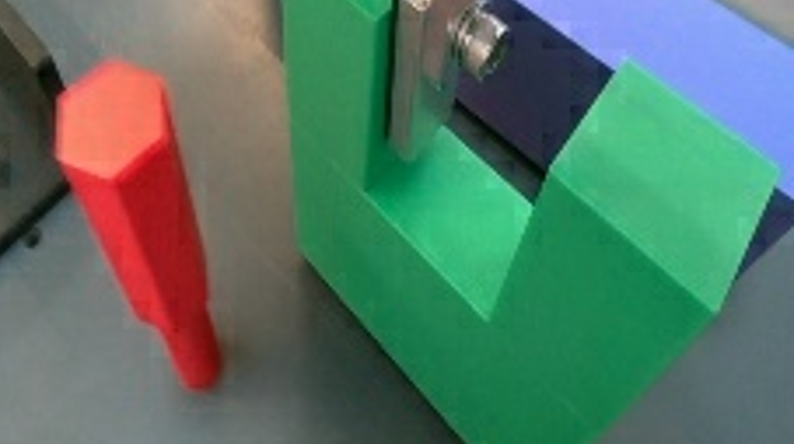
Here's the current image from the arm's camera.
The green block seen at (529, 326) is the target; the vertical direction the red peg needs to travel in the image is down.
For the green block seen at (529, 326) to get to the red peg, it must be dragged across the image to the left.
